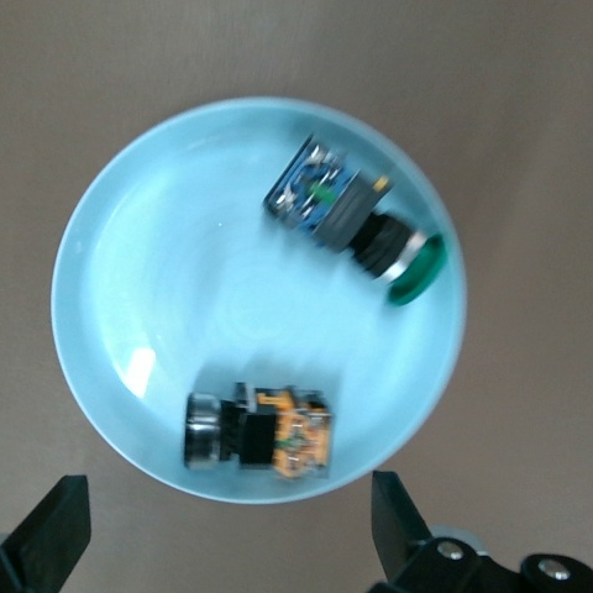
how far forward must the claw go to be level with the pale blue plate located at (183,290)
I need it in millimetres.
68mm.

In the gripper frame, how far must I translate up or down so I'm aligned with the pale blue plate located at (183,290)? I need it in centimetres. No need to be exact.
Up: 6cm.

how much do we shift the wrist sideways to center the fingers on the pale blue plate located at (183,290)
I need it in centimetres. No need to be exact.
Left: 3cm.

